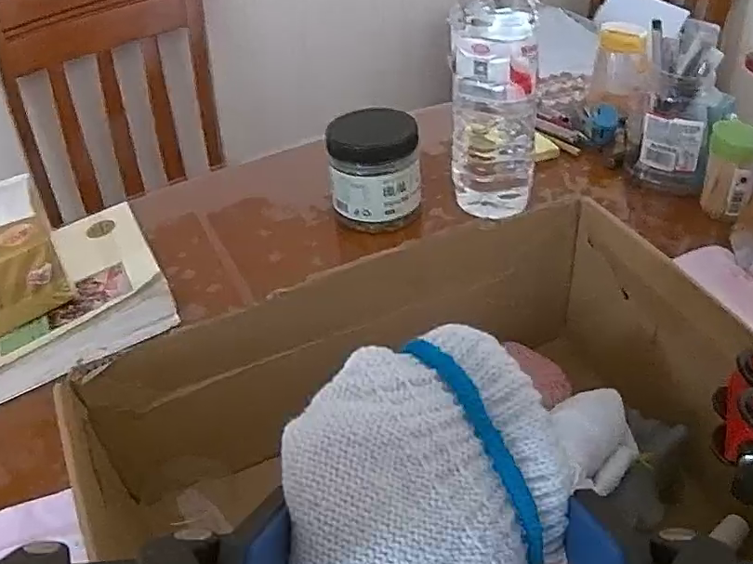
| the cardboard box near x=178, y=427 observed depth (mm) | 333 |
| the black-lidded jar grasp width (mm) | 67 |
| the black-lidded jar major axis length (mm) | 98 |
| spatial distance the black-lidded jar near x=376, y=142 to the cardboard box near x=178, y=427 (mm) | 260 |
